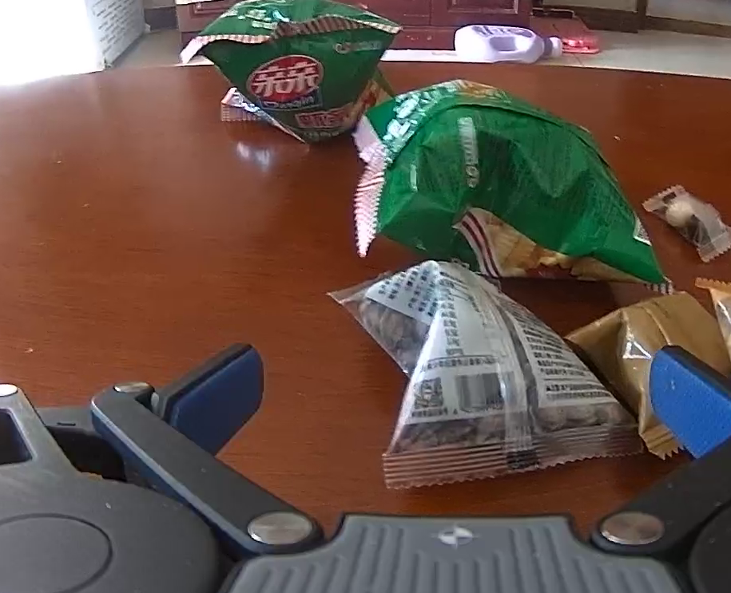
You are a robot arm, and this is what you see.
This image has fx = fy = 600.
<question>Which has the lower depth value, the spot at pixel (625, 275) or the spot at pixel (647, 41)?</question>
<answer>the spot at pixel (625, 275)</answer>
<question>The spot at pixel (423, 203) — depth?</question>
<answer>about 21.0 centimeters</answer>
<question>Which has the larger distance to the camera, the spot at pixel (35, 303) or the spot at pixel (597, 458)?</question>
<answer>the spot at pixel (35, 303)</answer>
<question>If you stretched a string from the spot at pixel (35, 303) straight to the spot at pixel (597, 458), how long would it be?</question>
<answer>about 24.2 centimeters</answer>
<question>Compute the norm of the vector from the spot at pixel (501, 179) to the spot at pixel (625, 275).</question>
<answer>about 6.7 centimeters</answer>
<question>Estimate how far from the lens the spot at pixel (614, 393) is.</question>
<answer>about 20.3 centimeters</answer>
<question>is the spot at pixel (501, 179) further away than 40 centimeters from cam
Yes or no?</question>
<answer>no</answer>
